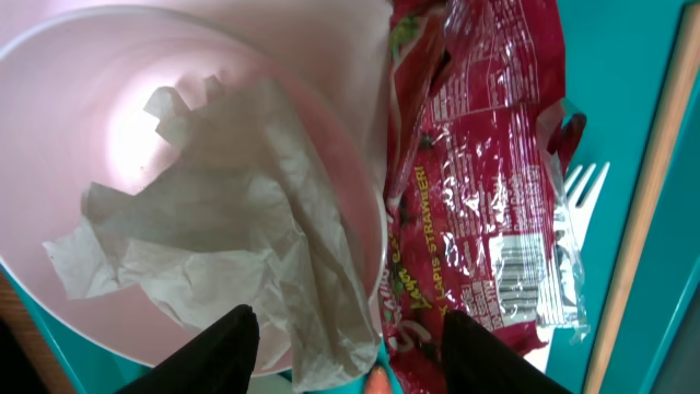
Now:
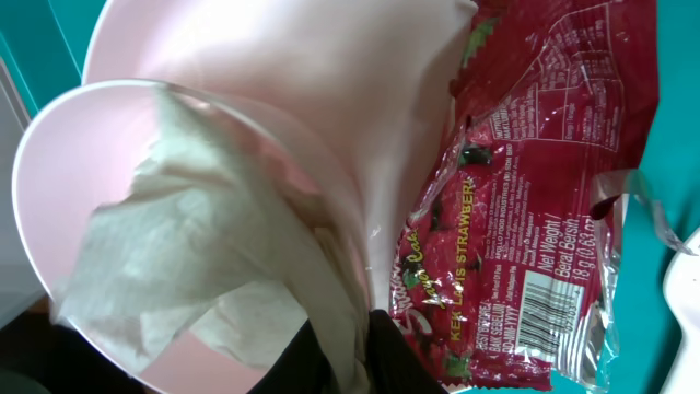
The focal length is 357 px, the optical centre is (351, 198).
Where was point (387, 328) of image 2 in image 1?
on the gripper
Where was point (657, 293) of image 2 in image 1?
hidden
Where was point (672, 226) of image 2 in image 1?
hidden
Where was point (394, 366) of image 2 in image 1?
on the gripper
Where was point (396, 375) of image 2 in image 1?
on the gripper
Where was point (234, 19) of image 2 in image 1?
out of view
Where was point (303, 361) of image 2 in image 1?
on the gripper
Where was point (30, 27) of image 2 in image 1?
out of view
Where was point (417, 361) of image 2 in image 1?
on the gripper
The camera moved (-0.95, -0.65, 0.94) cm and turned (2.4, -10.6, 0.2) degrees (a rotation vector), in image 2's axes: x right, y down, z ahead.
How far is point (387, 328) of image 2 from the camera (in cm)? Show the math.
In image 1: it moves with the camera, so can't triangulate
Depth by eye ~ 7.9 cm
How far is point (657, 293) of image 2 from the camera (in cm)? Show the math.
In image 1: hidden, so can't triangulate
Depth by eye ~ 13.1 cm
